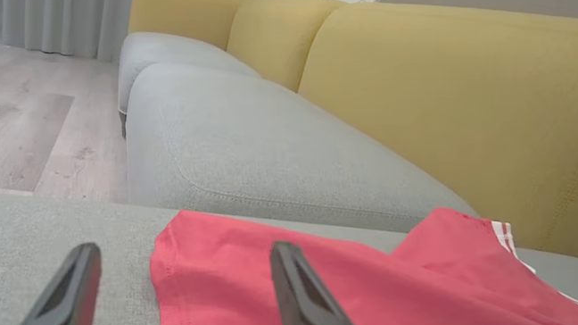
viewer distance to the point at x=193, y=22 - 2.72 metres
the point at x=358, y=232 distance to camera - 0.51 metres
farther from lens, the point at x=502, y=96 or the point at x=377, y=79 - The point at x=377, y=79
3D distance between the point at x=502, y=96 and the point at x=193, y=22 - 2.17 metres
distance from camera to the point at x=207, y=129 - 0.80 metres
3D dist the point at x=377, y=79 to the point at x=358, y=232 - 0.85 metres
shallower of the point at x=127, y=1 and the point at x=12, y=203 - The point at x=12, y=203
